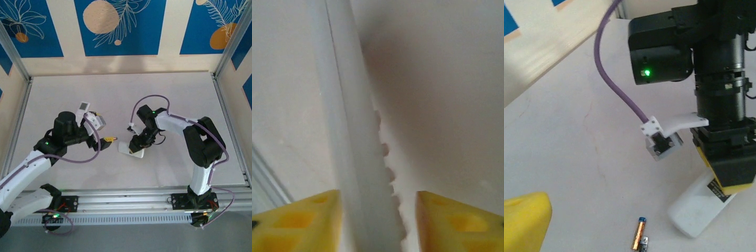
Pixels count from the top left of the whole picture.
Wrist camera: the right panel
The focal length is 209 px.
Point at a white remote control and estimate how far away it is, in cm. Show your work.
Pixel: (700, 214)
Edges: (684, 191), (713, 218)
Apparent size = sqrt((713 - 684)^2 + (218 - 191)^2) = 40 px
True size ≈ 5.2 cm
Depth = focal length * true size / apparent size = 209 * 5.2 / 40 = 27.2 cm
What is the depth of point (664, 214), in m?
0.305
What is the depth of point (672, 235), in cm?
28.5
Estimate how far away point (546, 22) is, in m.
0.574
